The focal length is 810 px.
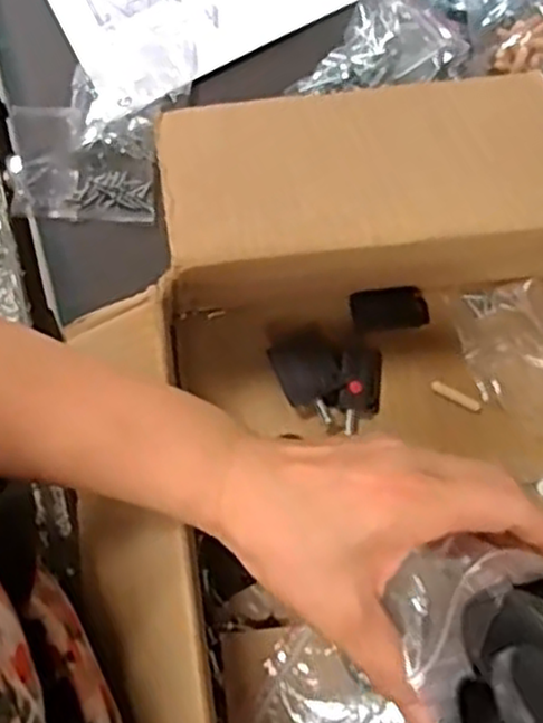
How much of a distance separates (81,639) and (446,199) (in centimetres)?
26.8

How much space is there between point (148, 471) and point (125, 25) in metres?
0.34

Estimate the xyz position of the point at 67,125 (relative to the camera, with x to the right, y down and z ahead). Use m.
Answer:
(-0.132, -0.152, 0.497)

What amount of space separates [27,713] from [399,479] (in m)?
0.15

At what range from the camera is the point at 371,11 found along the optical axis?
0.54 m

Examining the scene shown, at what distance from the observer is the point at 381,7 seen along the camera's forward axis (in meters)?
0.54

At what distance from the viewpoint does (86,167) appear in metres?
0.51

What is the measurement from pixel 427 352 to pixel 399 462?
191 millimetres

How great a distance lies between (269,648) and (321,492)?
0.19 meters

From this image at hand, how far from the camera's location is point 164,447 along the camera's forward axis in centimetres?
33.6

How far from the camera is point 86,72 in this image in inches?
20.30

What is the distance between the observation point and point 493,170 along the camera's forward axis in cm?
42.0

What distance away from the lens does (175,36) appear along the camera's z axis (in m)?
0.53

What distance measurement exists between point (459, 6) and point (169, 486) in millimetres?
394

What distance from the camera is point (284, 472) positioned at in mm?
342

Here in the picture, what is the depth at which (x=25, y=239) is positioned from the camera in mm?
513

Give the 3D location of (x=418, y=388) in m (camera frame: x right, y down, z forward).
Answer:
(0.086, 0.012, 0.516)

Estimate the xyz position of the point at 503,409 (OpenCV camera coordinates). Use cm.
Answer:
(13.7, 2.4, 52.8)
